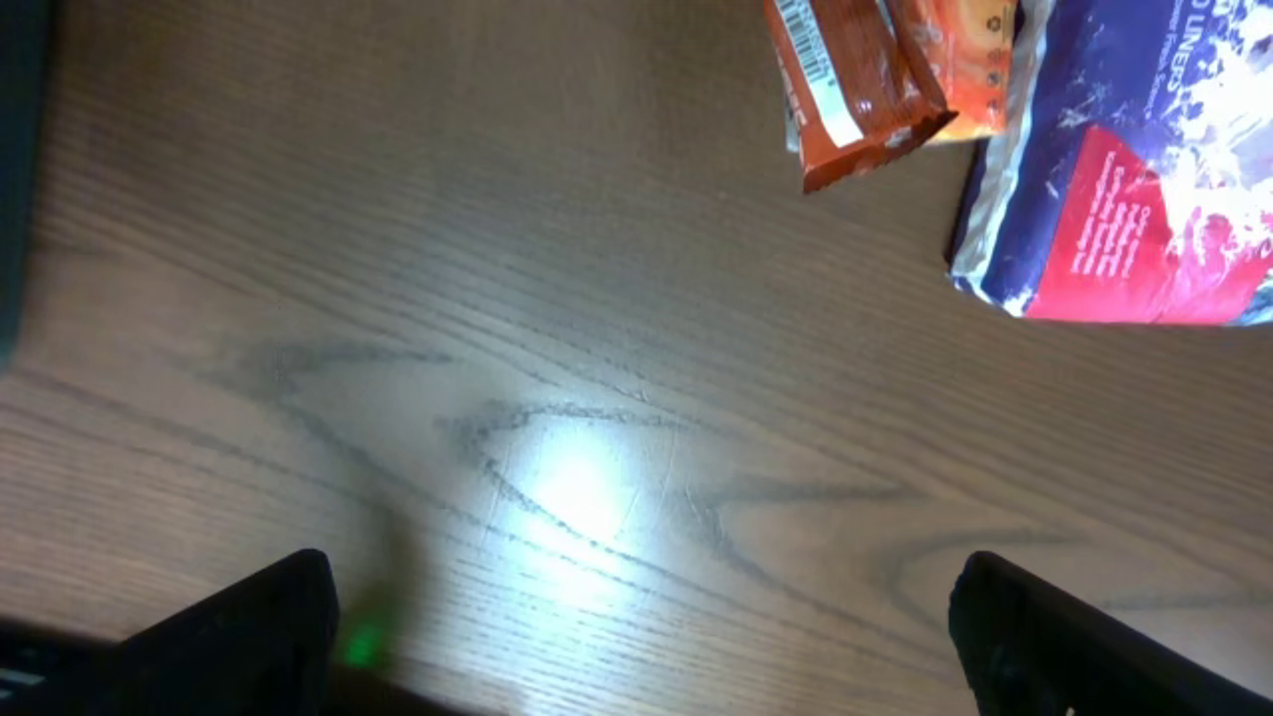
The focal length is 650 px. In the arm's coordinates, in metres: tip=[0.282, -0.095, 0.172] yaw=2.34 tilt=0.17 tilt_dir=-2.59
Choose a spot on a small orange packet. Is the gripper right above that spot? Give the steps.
Small orange packet: at (864, 88)
Going straight down, the gripper lands at: (623, 314)
Offset right in the image ≈ 0.075 m
Offset up in the image ≈ 0.083 m
Image right, in the arm's axes = (cos(yaw), sin(yaw)) = (cos(2.34), sin(2.34)) = (-0.696, 0.718)
Image up, in the arm's axes = (-sin(yaw), cos(yaw)) = (-0.718, -0.696)
Move = offset right × image right + offset up × image up = 0.075 × (-0.696, 0.718) + 0.083 × (-0.718, -0.696) = (-0.112, -0.004) m
Goal = tip + move = (0.282, -0.095) + (-0.112, -0.004) = (0.170, -0.099) m
Distance to move = √((-0.112)² + (-0.004)²) = 0.112 m
Lined up (within 0.02 m)? 0.112 ≥ 0.02, so no
